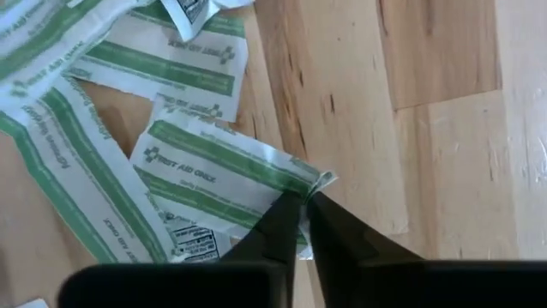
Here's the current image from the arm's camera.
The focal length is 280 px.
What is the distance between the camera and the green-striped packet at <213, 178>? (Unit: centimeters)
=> Approximately 8.8cm.
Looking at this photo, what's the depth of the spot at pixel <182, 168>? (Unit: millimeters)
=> The depth is 87mm.
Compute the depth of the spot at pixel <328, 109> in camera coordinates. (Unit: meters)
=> Looks like 0.084m.
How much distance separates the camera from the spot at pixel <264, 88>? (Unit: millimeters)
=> Somewhere near 82mm.
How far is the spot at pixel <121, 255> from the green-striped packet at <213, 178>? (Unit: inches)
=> About 1.5in, straight-line.
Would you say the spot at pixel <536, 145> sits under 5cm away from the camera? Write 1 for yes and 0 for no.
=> 0
